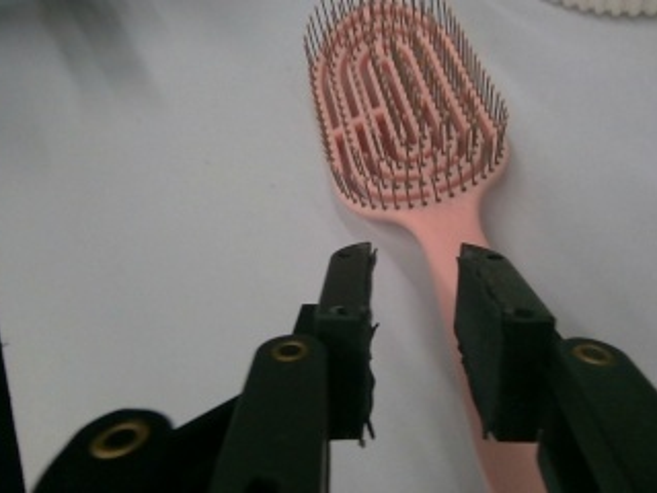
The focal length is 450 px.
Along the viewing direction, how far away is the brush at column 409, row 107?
185 millimeters
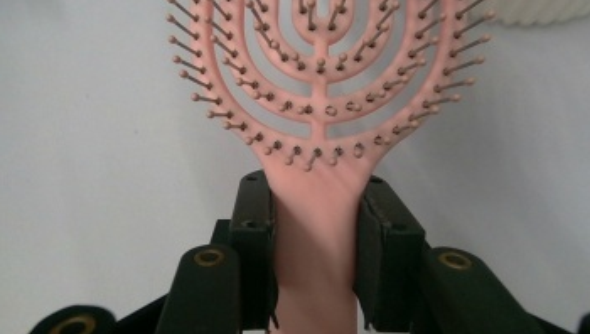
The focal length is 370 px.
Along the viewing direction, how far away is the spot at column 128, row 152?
180 millimeters
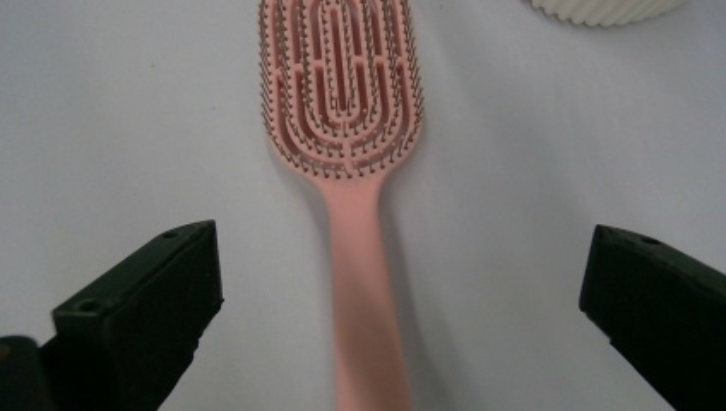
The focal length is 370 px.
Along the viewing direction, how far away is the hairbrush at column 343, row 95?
170 millimeters
